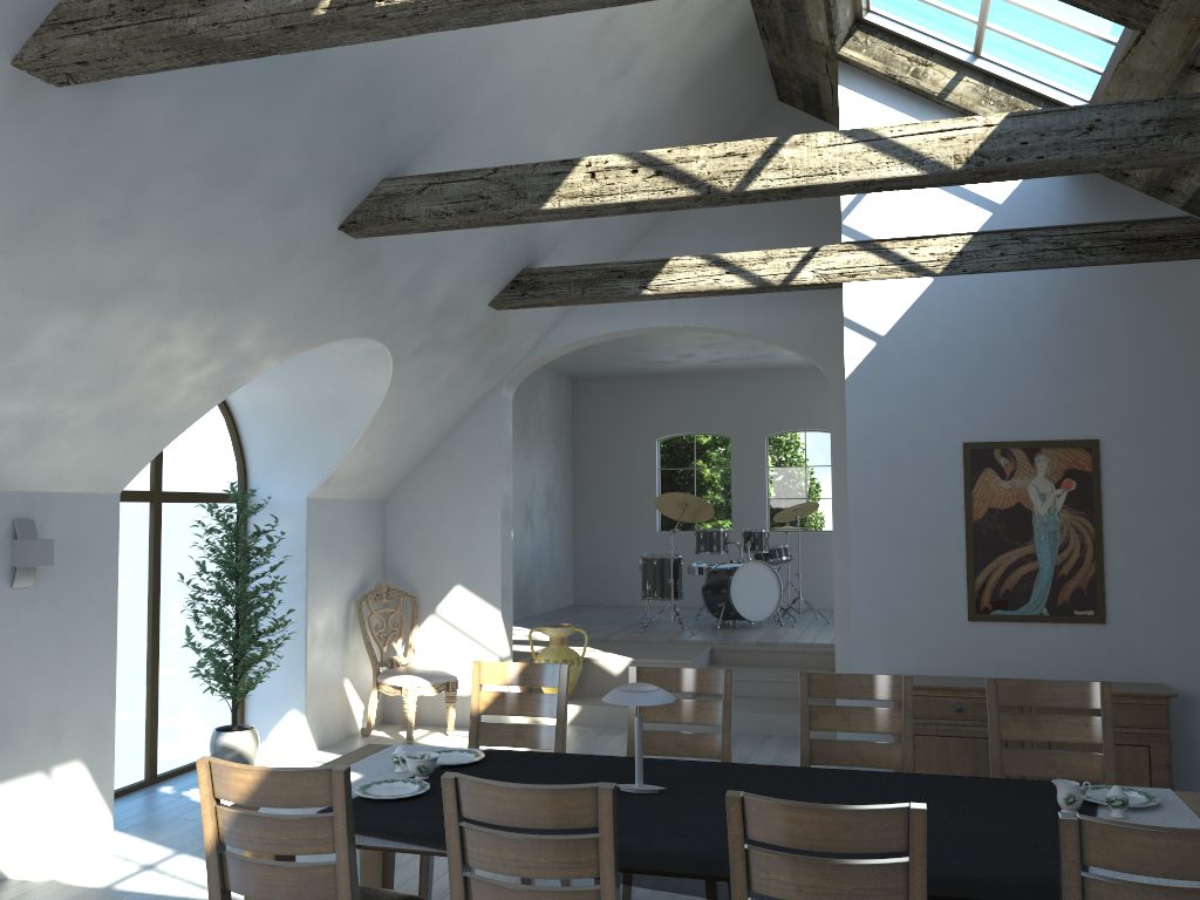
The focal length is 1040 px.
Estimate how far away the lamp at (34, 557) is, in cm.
497.0
